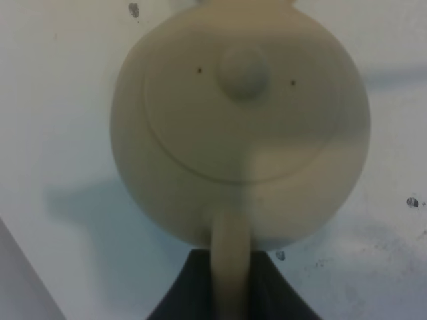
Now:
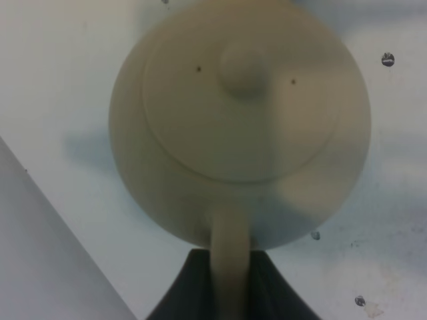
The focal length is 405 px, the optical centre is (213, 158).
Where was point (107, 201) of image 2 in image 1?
[67, 220]
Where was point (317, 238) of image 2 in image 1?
[282, 258]
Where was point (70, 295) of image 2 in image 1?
out of view
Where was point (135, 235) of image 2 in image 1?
[94, 257]
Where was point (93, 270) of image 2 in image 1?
[46, 297]
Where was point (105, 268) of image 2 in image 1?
[59, 295]
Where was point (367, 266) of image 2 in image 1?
[333, 287]
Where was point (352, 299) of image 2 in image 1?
out of view
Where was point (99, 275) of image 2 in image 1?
[52, 302]
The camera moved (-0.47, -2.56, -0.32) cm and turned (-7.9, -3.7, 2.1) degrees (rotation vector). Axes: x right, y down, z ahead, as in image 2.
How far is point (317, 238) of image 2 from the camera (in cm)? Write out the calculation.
In image 1: (282, 258)
Lens distortion: small
Corrected for the turn = (282, 258) rotated by (7.9, 3.7, -2.1) degrees = (310, 198)
Parallax in y = 198 − 238 = -40 px
Pixels from centre = 198 − 158 = 40 px
Depth = (focal length × move down − pixels from centre × move ahead) / parallax = (405 × (-2.56) − 40 × (-0.32)) / (-40) = (-1036.8 − (-12.8)) / (-40) = -1024 / (-40) = 25.6 cm
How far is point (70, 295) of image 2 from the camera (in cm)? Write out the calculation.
In image 1: out of view, so can't triangulate
Estimated depth ≈ 32.9 cm
